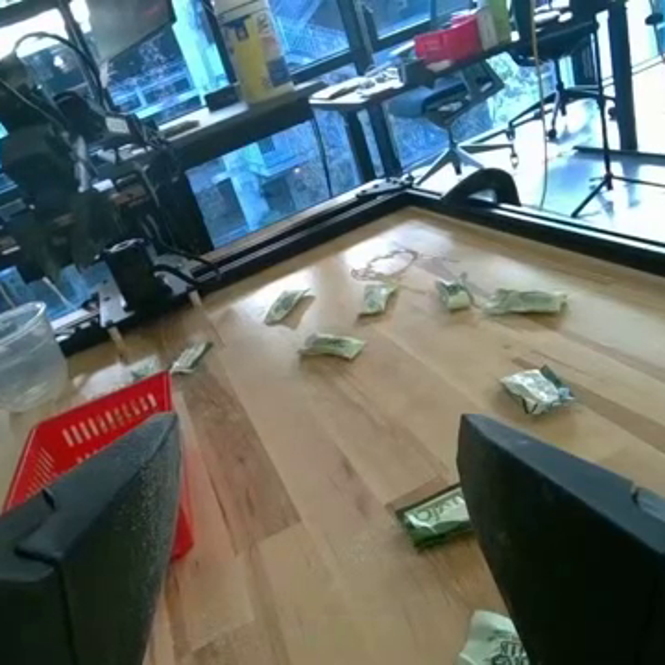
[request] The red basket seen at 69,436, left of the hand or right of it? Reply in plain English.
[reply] It's left for the red basket seen at 69,436.
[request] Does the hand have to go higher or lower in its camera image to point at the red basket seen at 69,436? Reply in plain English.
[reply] In the picture, down.
